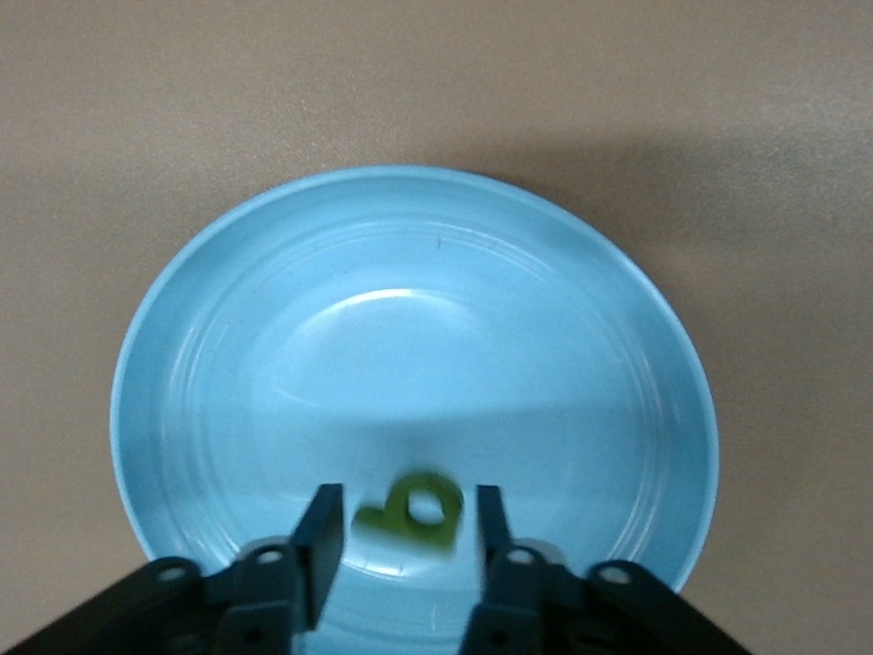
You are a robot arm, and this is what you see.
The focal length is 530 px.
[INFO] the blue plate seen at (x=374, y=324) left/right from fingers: 12 mm left.
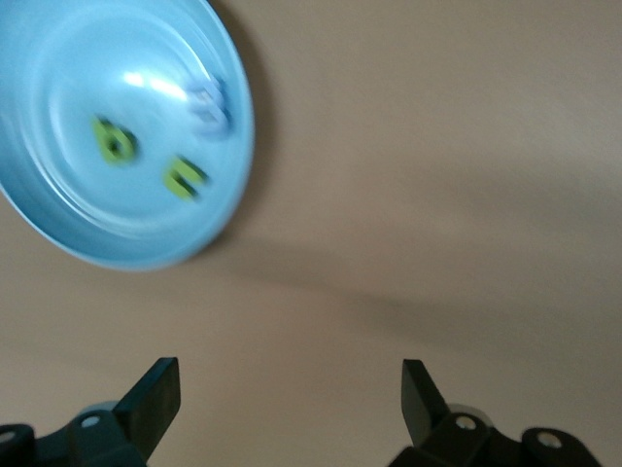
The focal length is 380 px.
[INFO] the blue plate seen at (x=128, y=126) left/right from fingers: 117 mm left.
